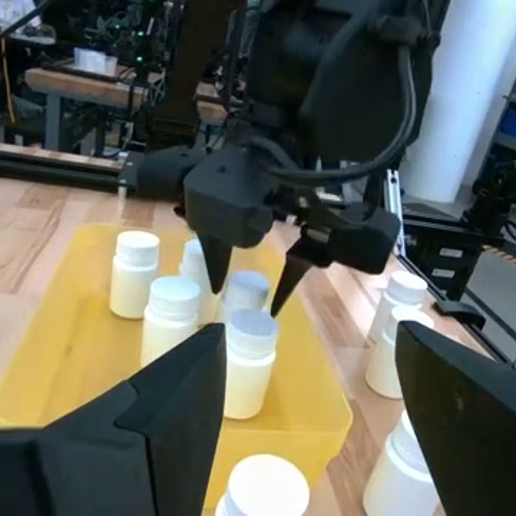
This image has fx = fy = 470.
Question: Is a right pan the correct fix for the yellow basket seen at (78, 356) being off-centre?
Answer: no

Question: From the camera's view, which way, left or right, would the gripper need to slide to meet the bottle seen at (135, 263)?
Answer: left

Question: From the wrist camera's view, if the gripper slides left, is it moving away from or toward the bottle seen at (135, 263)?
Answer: toward

